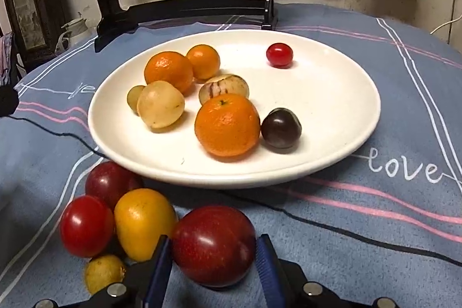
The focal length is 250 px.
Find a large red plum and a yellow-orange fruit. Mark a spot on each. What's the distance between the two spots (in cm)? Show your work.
Large red plum: pixel (214, 247), depth ~ 10.4 cm
Yellow-orange fruit: pixel (145, 224), depth ~ 12.1 cm
Difference in the image plane ~ 3.5 cm
Depth difference = 12.1 - 10.4 = 1.7 cm
Total distance = sqrt(difference in the image plane**2 + depth difference**2) = sqrt(3.5**2 + 1.7**2) = 3.9 cm
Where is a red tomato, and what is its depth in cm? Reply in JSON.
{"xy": [87, 226], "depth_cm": 11.0}
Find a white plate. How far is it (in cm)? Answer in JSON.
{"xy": [334, 115], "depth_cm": 18.9}
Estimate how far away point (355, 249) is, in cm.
12.3
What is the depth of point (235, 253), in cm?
10.6
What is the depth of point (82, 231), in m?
0.108
